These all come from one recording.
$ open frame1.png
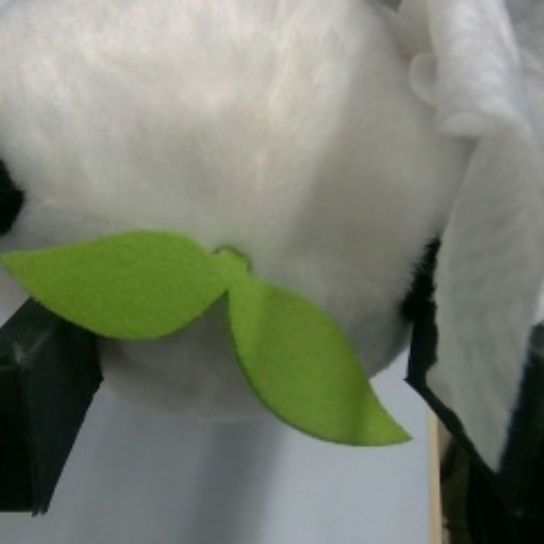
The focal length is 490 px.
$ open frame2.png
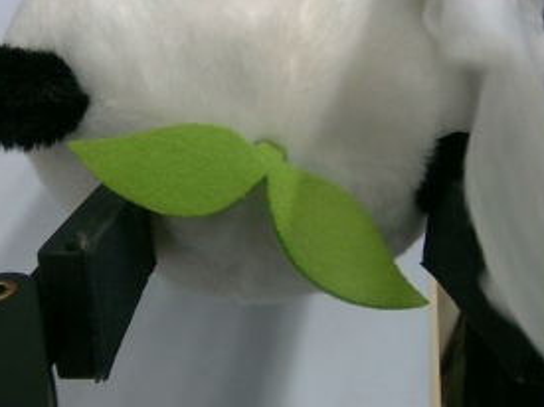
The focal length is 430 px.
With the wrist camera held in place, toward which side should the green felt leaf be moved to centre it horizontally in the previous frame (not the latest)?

right

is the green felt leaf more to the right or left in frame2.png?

left

